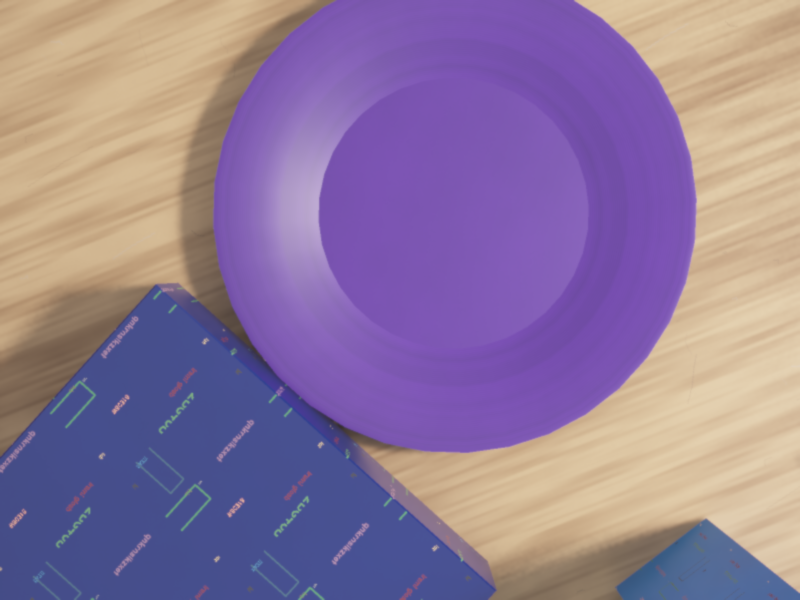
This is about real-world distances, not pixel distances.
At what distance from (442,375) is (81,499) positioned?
0.18 metres

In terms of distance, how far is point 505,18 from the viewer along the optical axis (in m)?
0.56

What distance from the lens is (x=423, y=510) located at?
1.845 ft

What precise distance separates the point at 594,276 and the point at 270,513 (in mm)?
196

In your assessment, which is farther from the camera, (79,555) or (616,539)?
(616,539)

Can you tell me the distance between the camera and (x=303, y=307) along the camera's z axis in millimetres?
569

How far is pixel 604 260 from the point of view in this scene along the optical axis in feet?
1.88

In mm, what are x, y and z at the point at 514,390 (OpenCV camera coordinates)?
(57, 45, 569)

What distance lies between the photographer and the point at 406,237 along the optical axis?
57.5 centimetres

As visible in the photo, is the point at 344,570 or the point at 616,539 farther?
the point at 616,539

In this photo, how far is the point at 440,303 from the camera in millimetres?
576

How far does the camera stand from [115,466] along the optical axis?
52.7 cm

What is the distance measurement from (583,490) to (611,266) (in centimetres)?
11.4

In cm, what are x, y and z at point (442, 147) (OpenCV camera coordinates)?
(2.1, -7.6, 57.4)

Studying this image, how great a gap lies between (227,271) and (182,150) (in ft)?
0.23

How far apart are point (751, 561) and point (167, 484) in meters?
0.26

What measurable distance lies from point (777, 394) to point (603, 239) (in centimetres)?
11.9

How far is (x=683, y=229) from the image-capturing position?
56.0cm

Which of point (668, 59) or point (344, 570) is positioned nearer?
point (344, 570)

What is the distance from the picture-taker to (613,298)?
0.57 meters

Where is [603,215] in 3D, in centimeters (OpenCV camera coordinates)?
(10.1, -4.2, 57.3)
